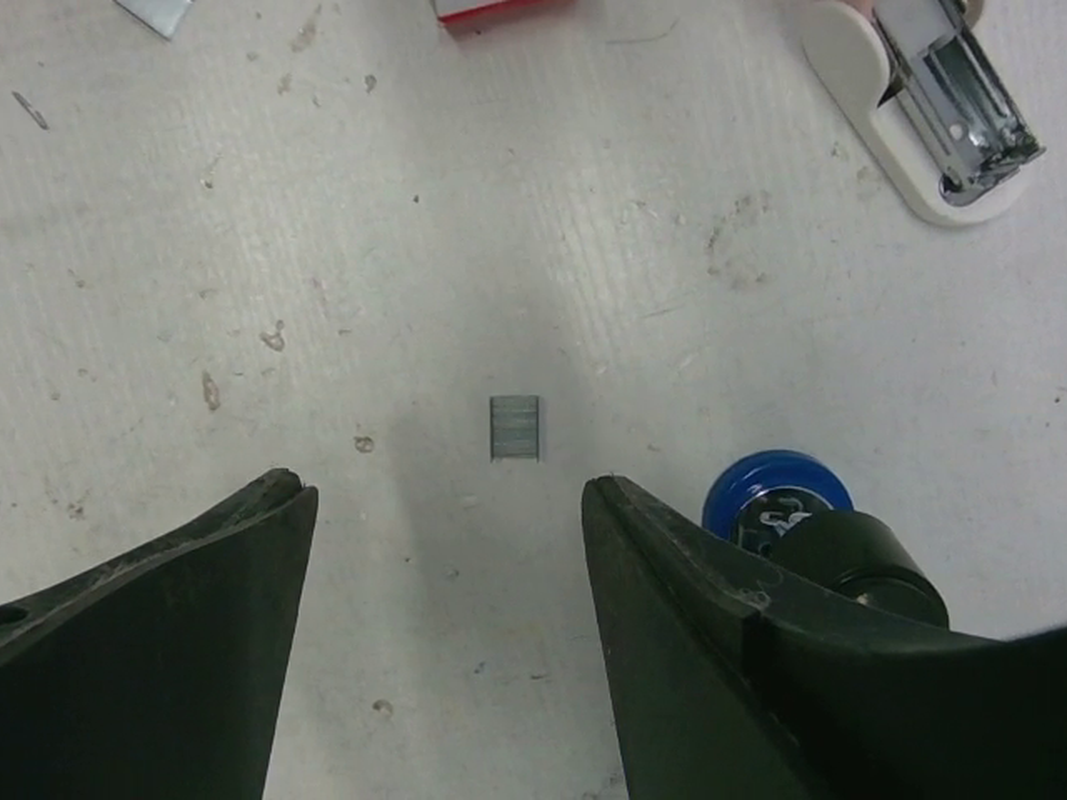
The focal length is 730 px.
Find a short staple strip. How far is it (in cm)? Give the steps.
Pixel: (514, 425)
Edges: (514, 395), (514, 457)
Span in the image = 457 - 395 = 62 px
True span: about 1.7 cm
Depth = focal length * true span / span in the image = 730 * 1.7 / 62 = 20.0 cm
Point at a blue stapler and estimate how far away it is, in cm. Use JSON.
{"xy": [776, 497], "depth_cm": 17.9}
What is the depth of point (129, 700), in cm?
6.8
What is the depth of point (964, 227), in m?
0.179
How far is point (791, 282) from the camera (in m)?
0.184
